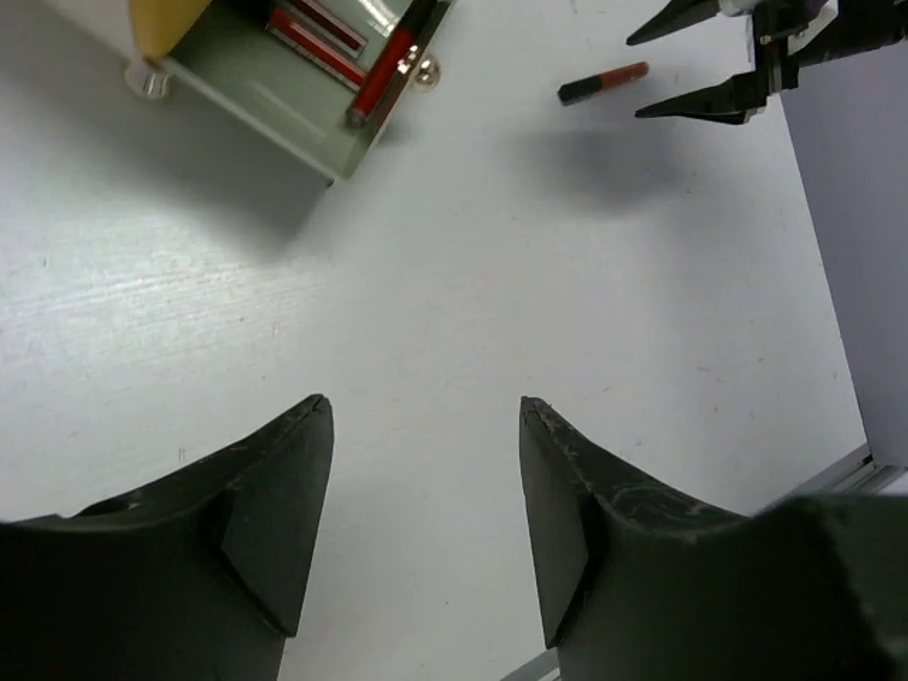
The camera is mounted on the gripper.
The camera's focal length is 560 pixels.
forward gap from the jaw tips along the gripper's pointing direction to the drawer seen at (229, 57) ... 23 cm
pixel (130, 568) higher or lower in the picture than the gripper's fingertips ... Lower
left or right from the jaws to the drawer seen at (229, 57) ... Left
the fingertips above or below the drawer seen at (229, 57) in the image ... Below
